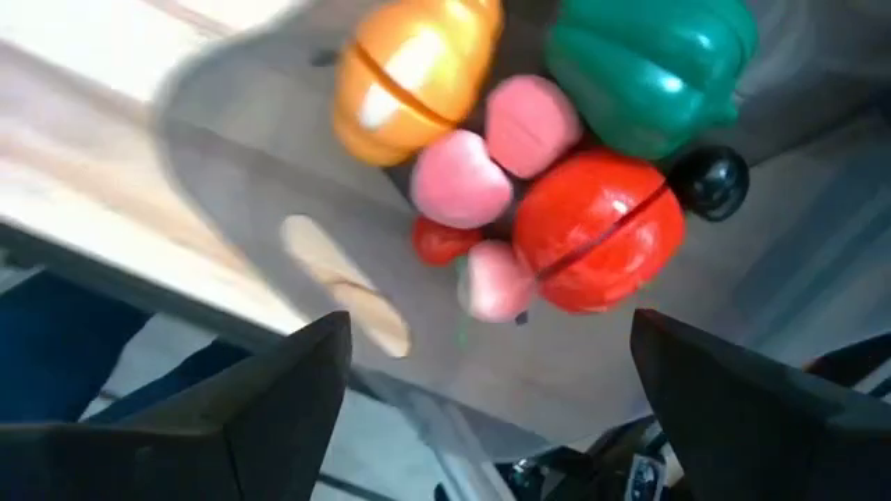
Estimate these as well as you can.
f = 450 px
Should the end effector go left or right so it's aligned with the red tomato near (599, 228)? Right.
remaining gripper advance to the red tomato near (599, 228)? About 31 mm.
Up or down, and how much, to bring the fingers in line with the red tomato near (599, 228) in the wrist camera picture? 15 mm up.
